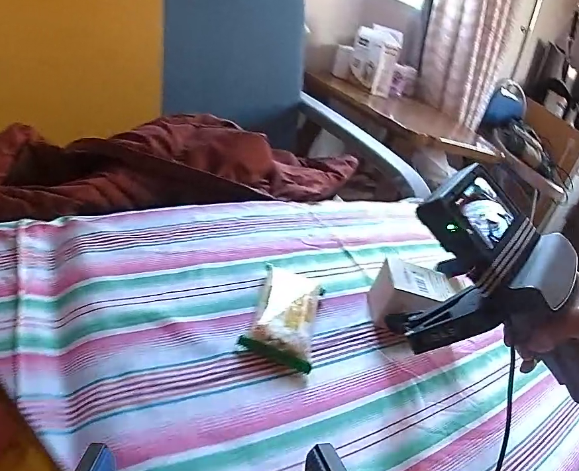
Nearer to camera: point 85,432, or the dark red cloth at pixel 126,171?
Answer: point 85,432
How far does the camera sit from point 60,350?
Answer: approximately 26.8 cm
